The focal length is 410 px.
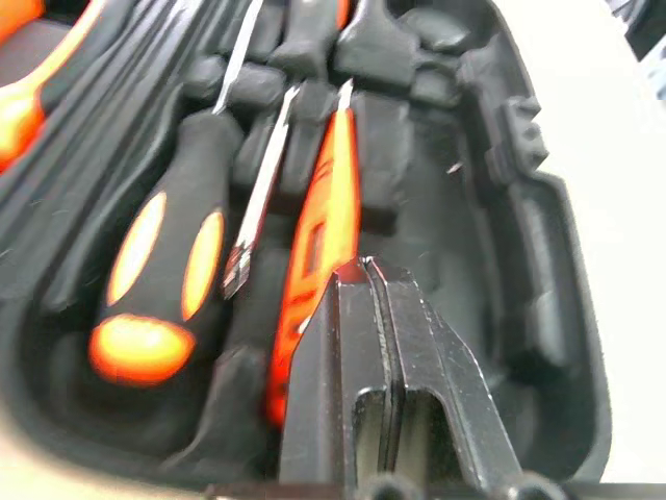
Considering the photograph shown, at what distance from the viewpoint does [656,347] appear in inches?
6.11

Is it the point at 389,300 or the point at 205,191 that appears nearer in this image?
the point at 389,300

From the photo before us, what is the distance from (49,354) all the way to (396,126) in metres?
0.124

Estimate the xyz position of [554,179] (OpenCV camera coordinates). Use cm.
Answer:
(7.7, -2.5, 14.1)

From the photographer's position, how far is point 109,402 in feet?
0.309

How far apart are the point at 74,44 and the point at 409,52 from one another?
13.0cm

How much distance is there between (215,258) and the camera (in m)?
0.108

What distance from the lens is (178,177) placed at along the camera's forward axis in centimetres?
11.6

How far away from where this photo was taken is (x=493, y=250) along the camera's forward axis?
145 mm

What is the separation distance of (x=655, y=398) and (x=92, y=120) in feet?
0.674

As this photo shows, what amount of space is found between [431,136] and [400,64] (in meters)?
0.035

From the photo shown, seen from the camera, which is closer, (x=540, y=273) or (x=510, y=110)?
(x=540, y=273)

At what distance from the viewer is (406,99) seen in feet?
0.593

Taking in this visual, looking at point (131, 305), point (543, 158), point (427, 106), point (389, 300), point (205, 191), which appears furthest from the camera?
point (427, 106)

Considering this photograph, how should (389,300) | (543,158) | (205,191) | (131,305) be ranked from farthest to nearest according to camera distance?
1. (543,158)
2. (205,191)
3. (131,305)
4. (389,300)

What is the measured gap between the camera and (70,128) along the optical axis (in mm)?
113

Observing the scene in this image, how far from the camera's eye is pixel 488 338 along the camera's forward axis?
12.9cm

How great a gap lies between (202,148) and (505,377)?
114 mm

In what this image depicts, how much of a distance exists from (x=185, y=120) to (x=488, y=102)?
0.391 ft

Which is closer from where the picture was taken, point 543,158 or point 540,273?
point 540,273

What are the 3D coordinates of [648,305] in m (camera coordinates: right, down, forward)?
(0.129, 0.022, 0.165)

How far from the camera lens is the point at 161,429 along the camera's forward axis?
3.71 inches

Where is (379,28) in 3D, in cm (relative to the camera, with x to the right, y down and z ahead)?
(2.1, -10.1, 18.5)
